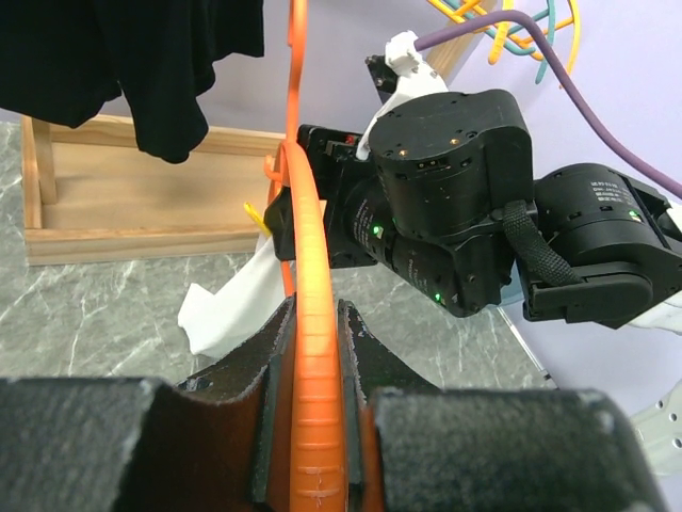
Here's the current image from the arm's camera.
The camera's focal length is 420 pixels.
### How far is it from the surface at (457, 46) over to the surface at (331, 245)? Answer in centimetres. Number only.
46.9

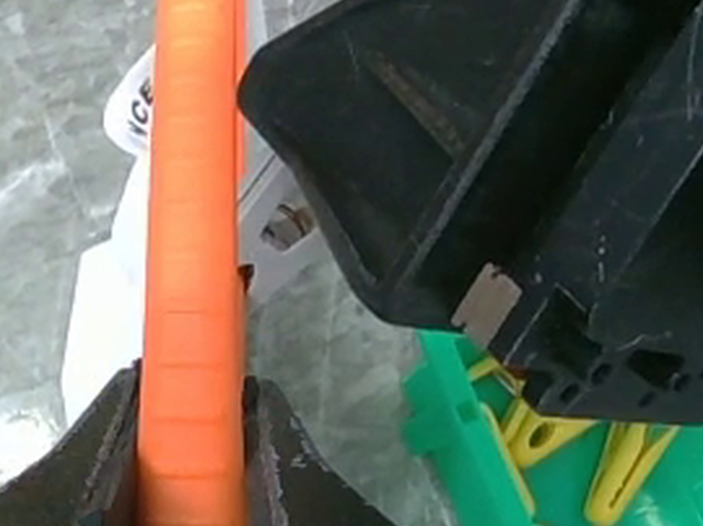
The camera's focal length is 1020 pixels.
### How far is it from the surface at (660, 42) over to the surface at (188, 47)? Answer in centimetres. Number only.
5.8

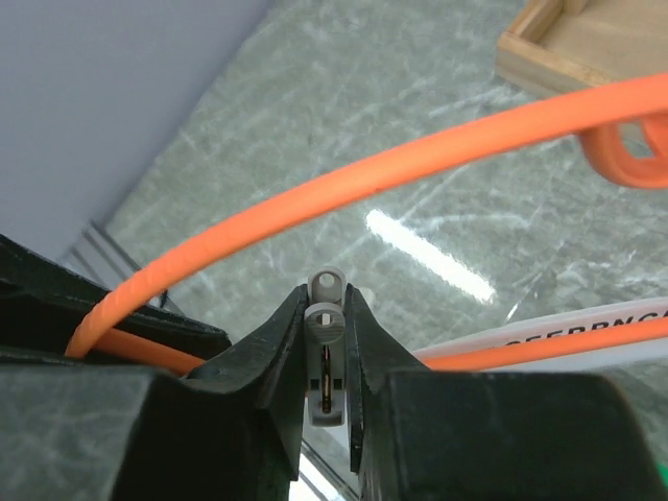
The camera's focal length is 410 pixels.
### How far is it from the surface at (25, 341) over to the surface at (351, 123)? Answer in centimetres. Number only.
43.8

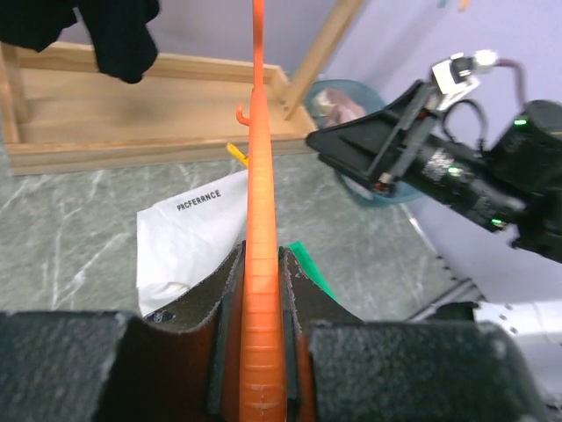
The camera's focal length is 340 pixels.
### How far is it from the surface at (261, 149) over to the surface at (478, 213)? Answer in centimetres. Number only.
25.9

